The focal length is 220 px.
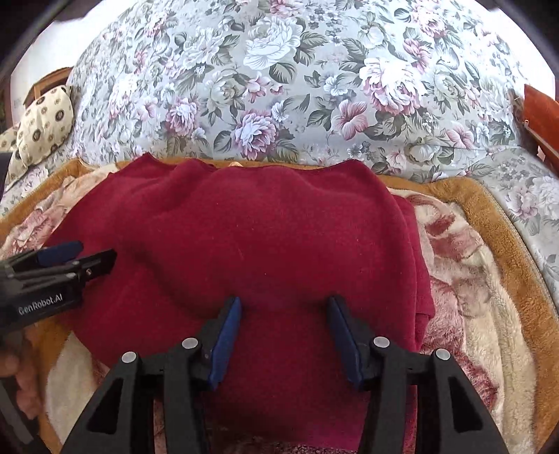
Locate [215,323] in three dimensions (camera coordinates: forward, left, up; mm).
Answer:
(89, 29, -33)

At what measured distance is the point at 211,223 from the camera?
0.15 m

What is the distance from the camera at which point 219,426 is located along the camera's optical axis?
0.07m

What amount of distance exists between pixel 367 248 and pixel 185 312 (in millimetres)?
117

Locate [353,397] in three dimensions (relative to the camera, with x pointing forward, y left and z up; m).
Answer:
(0.080, -0.034, -0.070)

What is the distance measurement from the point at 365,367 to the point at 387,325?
4.1 cm

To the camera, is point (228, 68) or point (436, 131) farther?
point (228, 68)

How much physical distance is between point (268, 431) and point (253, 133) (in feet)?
1.22

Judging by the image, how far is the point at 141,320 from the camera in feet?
0.35

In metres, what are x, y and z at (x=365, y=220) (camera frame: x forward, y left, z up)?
(0.144, -0.059, 0.020)

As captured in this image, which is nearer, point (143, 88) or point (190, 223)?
point (190, 223)

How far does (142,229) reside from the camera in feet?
0.46

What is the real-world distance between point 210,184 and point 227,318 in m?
0.13

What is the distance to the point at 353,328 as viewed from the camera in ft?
0.27

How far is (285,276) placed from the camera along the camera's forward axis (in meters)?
0.12

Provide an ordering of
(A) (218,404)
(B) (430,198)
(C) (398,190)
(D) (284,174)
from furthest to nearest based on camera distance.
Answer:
(C) (398,190) > (B) (430,198) > (D) (284,174) > (A) (218,404)

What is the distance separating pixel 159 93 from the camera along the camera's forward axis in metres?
0.31

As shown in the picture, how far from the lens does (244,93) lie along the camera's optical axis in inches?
11.49

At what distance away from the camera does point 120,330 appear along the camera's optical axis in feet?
0.33

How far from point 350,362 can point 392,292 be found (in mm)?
52

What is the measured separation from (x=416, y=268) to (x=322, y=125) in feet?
0.89

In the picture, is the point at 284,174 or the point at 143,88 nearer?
the point at 284,174

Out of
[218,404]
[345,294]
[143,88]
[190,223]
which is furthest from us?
[143,88]
